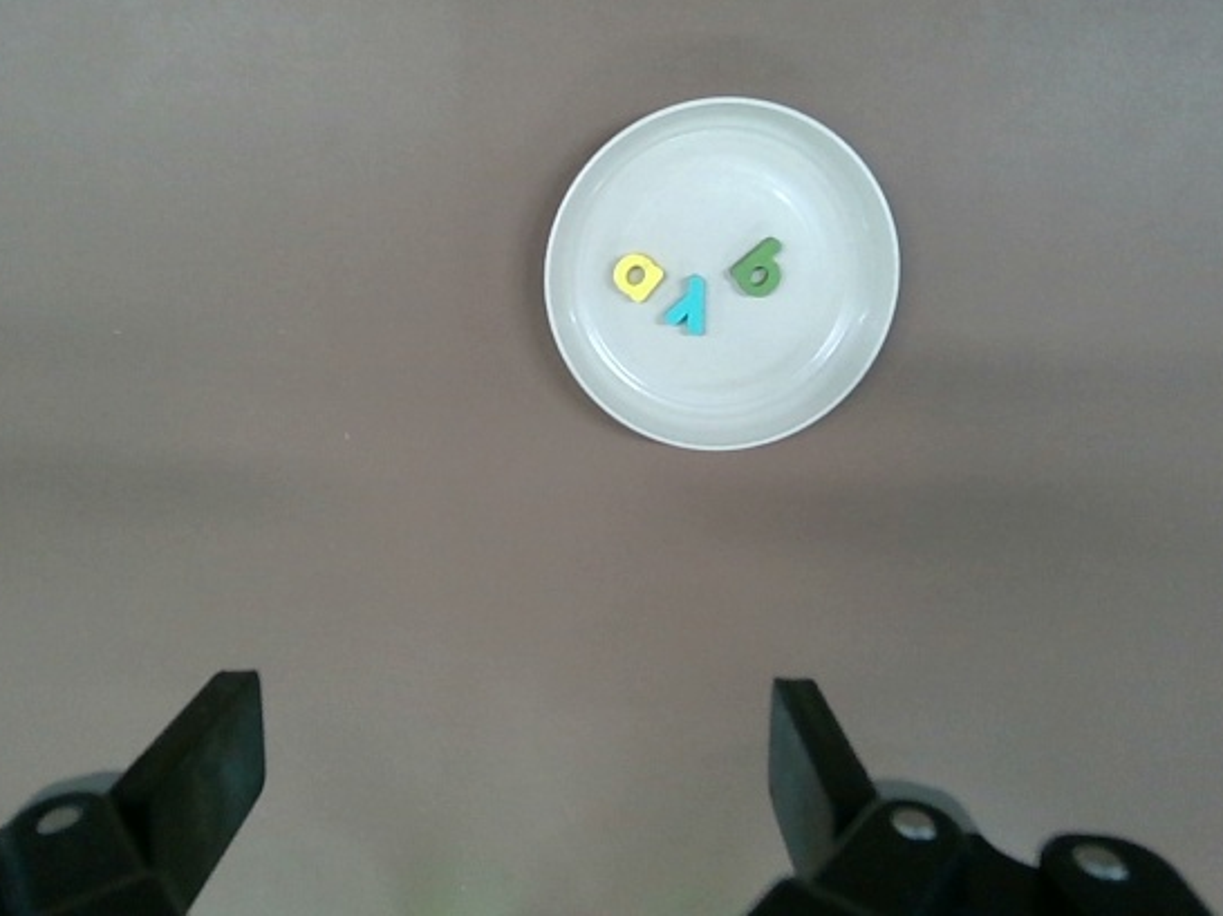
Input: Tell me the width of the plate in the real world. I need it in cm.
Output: 19.9 centimetres
